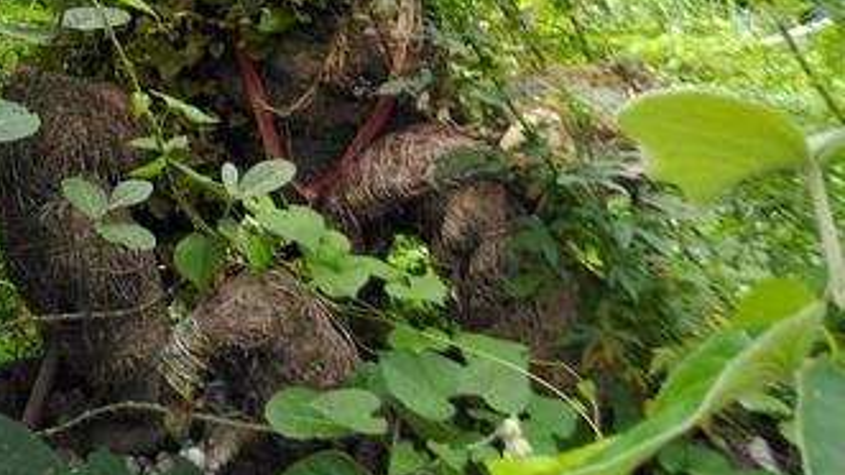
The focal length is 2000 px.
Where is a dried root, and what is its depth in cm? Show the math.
Position in the image: (70, 243)
Edges: (34, 70), (118, 397)
Apparent size = √((118 - 34)² + (397 - 70)²) = 338 px
Real size ≈ 47.9 cm
Distance = focal length × real size / apparent size = 2000 × 47.9 / 338 = 283.4 cm
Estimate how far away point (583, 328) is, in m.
2.731
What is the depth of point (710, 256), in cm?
285.0
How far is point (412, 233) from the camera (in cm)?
293.8
